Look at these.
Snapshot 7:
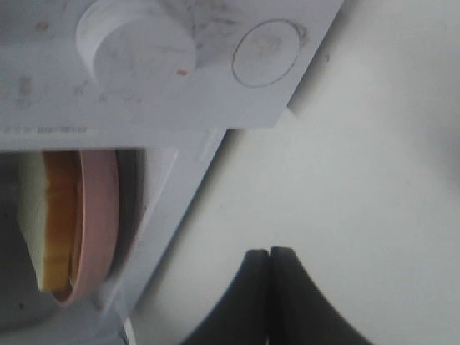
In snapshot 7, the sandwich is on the left.
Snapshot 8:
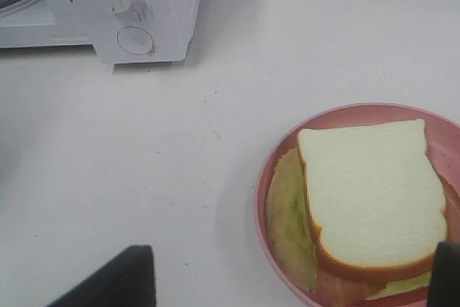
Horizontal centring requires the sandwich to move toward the left.
